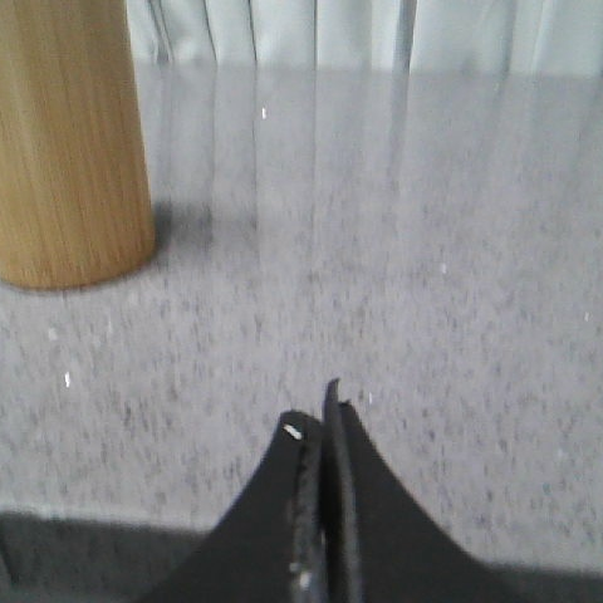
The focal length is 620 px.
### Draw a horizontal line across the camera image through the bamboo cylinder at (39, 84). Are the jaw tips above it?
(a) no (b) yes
a

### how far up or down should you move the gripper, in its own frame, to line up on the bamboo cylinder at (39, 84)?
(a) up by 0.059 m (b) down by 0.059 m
a

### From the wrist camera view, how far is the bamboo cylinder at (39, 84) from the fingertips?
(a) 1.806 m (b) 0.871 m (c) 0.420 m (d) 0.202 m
d

